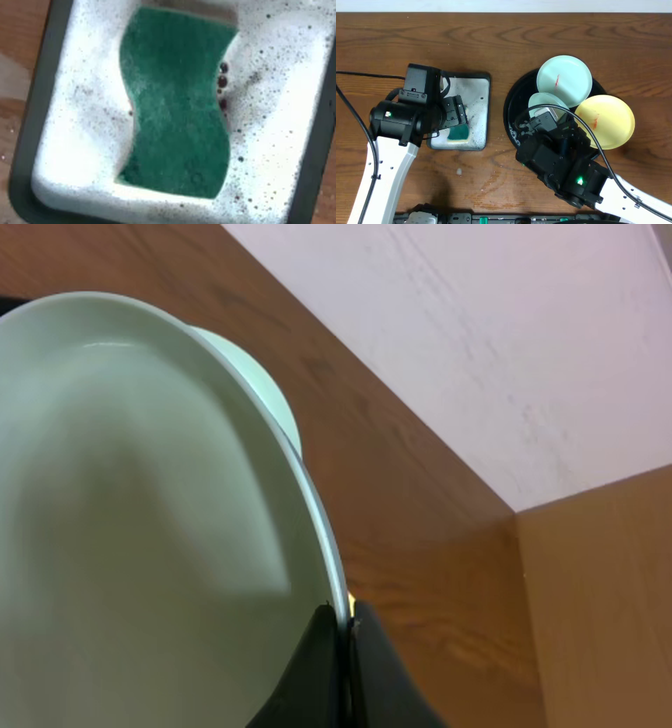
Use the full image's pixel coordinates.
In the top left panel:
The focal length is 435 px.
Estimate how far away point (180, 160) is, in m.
0.274
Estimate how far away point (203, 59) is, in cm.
27.4
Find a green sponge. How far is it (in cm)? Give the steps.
Location: (178, 99)
Edges: (168, 193), (180, 12)
Apparent size = √((180 − 168)² + (193 − 12)²) = 181 px
Physical size ≈ 11.4 cm
Depth = focal length × physical size ÷ apparent size = 435 × 11.4 ÷ 181 = 27.4 cm
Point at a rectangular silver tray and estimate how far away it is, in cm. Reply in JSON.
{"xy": [53, 98], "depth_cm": 27.6}
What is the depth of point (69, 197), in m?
0.283
